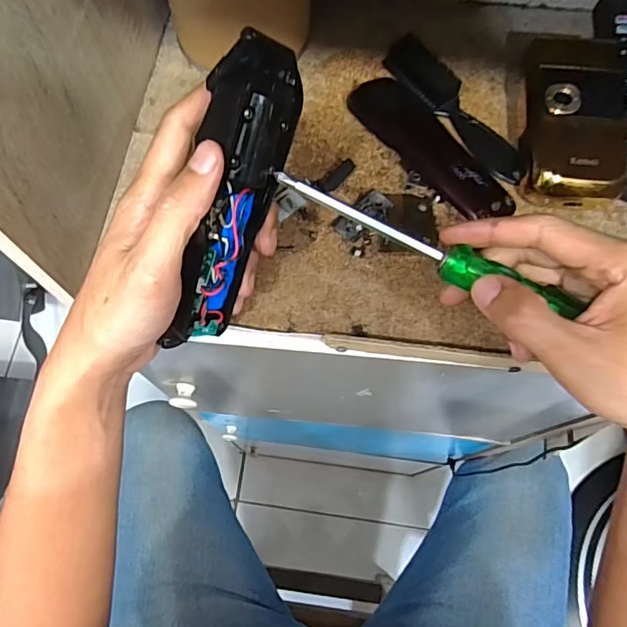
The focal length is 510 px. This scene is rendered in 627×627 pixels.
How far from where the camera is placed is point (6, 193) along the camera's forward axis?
236 millimetres

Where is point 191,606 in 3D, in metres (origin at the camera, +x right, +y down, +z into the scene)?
(-0.125, 0.297, 0.509)

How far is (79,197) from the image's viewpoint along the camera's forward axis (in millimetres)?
303

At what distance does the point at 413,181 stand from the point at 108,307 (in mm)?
214

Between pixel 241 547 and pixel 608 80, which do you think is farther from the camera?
pixel 241 547

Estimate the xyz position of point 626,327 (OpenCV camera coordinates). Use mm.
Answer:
(141, 6, 234)

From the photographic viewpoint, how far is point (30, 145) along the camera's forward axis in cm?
24.9

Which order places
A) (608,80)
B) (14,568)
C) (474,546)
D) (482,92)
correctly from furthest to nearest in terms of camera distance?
(474,546) > (482,92) > (608,80) > (14,568)

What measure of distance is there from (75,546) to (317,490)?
5.250ft

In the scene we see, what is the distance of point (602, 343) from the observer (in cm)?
23.7

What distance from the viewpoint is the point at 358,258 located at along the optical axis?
0.33 metres

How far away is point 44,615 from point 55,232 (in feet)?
0.74

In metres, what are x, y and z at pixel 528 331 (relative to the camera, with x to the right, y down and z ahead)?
(0.099, 0.008, 0.239)

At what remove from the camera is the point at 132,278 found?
23.6cm

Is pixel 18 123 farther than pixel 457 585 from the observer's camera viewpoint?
No

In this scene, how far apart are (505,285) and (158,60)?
0.31 meters

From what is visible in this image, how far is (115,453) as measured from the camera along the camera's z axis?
31.2cm

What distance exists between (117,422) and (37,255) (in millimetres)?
108

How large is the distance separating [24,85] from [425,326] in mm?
249

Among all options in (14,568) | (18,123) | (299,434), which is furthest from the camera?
(299,434)

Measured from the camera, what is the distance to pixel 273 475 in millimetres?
1785

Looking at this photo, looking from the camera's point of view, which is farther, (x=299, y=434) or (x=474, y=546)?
(x=299, y=434)

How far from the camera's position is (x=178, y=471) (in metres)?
0.63
